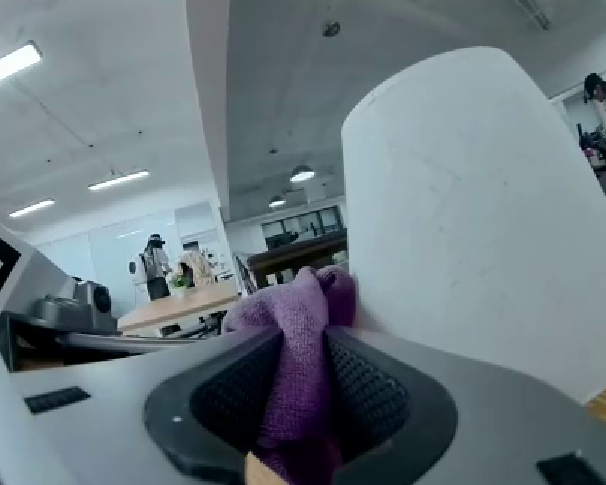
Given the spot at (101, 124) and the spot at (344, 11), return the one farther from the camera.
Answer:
spot at (101, 124)
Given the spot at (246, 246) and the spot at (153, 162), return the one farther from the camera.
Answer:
spot at (246, 246)
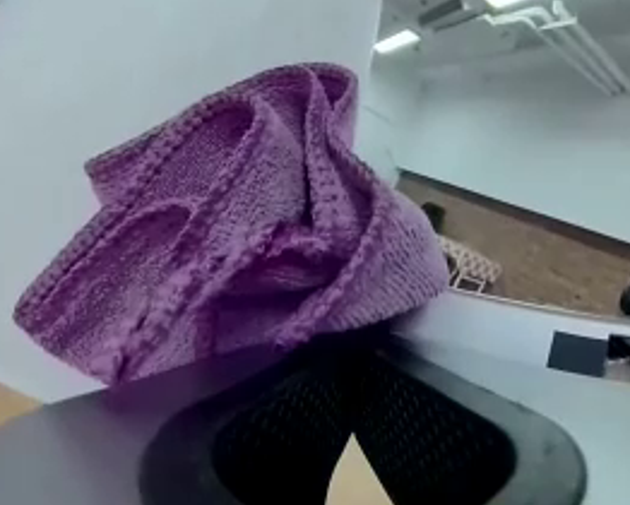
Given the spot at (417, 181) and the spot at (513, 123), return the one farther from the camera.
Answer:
spot at (417, 181)
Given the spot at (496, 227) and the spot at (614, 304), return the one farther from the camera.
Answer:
spot at (496, 227)
